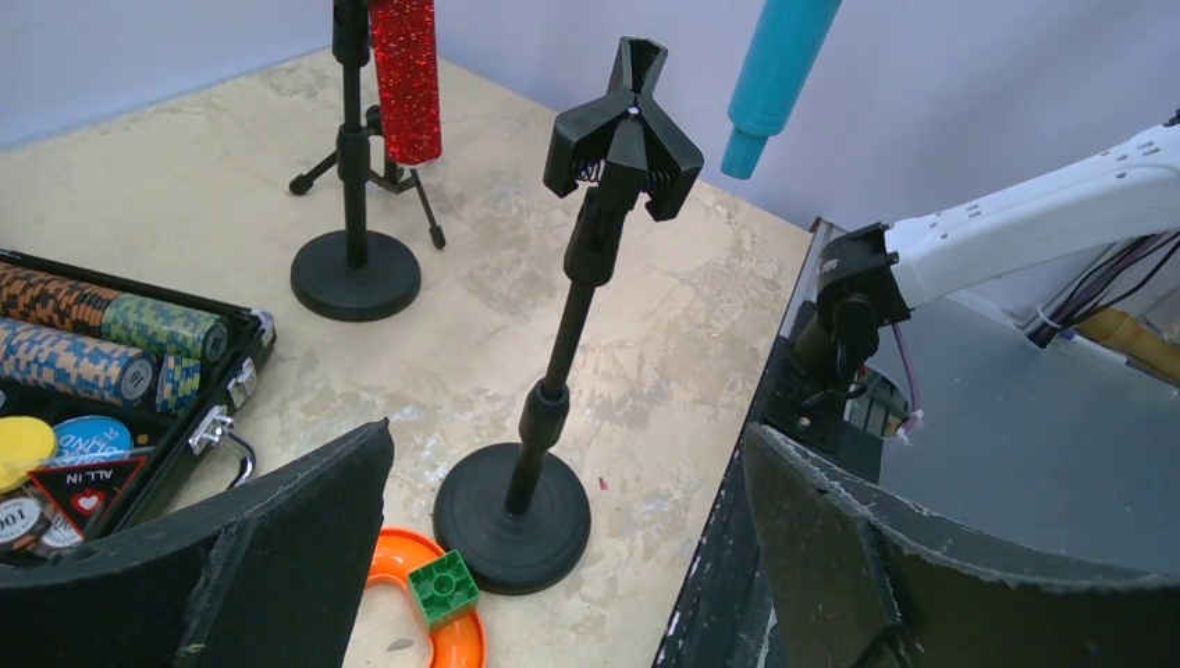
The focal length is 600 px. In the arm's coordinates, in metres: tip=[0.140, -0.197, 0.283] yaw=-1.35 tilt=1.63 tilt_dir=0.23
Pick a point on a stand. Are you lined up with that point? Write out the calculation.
Stand: at (509, 504)
Where the gripper would land if lowered straight down: below the image
Offset right in the image ≈ 0.005 m
Offset up in the image ≈ 0.119 m
Image right, in the arm's axes = (cos(yaw), sin(yaw)) = (cos(-1.35), sin(-1.35)) = (0.219, -0.976)
Image up, in the arm's axes = (-sin(yaw), cos(yaw)) = (0.976, 0.219)
Move = offset right * image right + offset up * image up = 0.005 * (0.219, -0.976) + 0.119 * (0.976, 0.219) = (0.117, 0.021) m
New position = tip + move = (0.140, -0.197) + (0.117, 0.021) = (0.257, -0.176) m
Distance to move = sqrt(0.117^2 + 0.021^2) = 0.119 m
Lined up (within 0.02 m)? 0.119 >= 0.02, so no
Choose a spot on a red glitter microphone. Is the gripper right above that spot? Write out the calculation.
Red glitter microphone: at (404, 49)
Where the gripper would land if lowered straight down: below the image
Offset right in the image ≈ -0.105 m
Offset up in the image ≈ 0.298 m
Image right, in the arm's axes = (cos(yaw), sin(yaw)) = (cos(-1.35), sin(-1.35)) = (0.219, -0.976)
Image up, in the arm's axes = (-sin(yaw), cos(yaw)) = (0.976, 0.219)
Move = offset right * image right + offset up * image up = -0.105 * (0.219, -0.976) + 0.298 * (0.976, 0.219) = (0.268, 0.168) m
New position = tip + move = (0.140, -0.197) + (0.268, 0.168) = (0.408, -0.029) m
Distance to move = sqrt(0.268^2 + 0.168^2) = 0.316 m
Lined up (within 0.02 m)? 0.316 >= 0.02, so no
